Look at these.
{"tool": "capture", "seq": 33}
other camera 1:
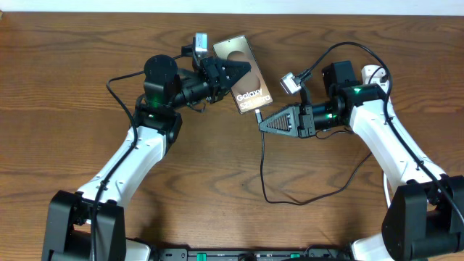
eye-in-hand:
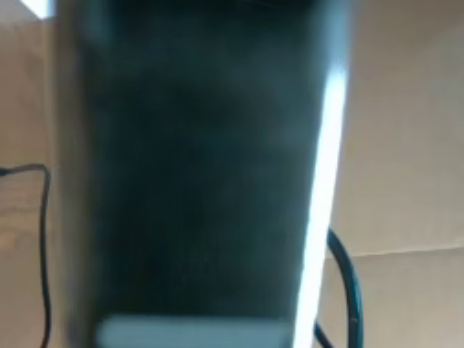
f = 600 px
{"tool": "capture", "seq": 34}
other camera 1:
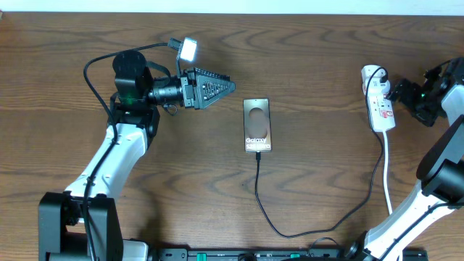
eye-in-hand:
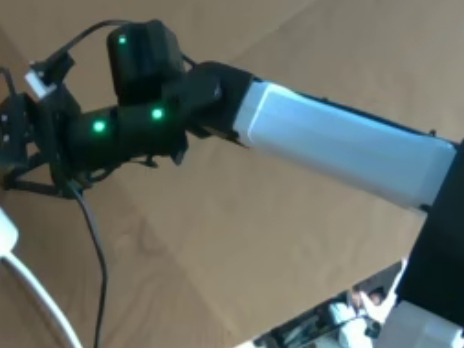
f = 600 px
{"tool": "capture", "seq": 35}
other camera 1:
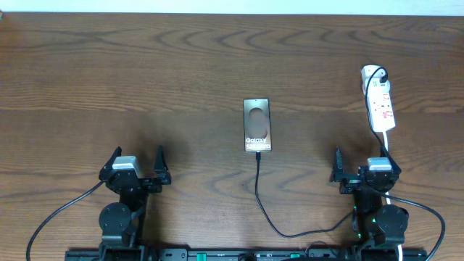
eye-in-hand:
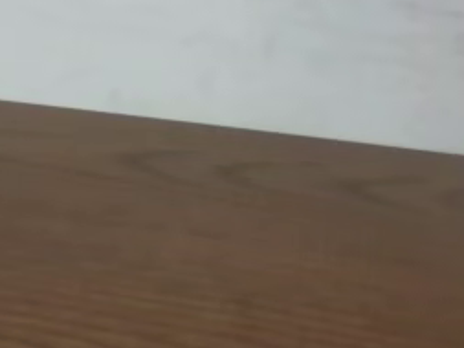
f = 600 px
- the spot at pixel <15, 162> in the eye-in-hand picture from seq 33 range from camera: 77 cm
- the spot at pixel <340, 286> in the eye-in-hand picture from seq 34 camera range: 100 cm
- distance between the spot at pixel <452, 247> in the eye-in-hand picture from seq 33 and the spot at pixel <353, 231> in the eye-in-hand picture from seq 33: 14 cm
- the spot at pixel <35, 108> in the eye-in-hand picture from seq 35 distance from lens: 58 cm
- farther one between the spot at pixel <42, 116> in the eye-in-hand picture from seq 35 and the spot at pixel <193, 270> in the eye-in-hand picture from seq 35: The spot at pixel <42, 116> in the eye-in-hand picture from seq 35
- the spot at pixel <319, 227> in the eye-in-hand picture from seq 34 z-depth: 97 cm
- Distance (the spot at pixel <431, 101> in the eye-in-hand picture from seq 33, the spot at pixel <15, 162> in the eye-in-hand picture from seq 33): 59 cm
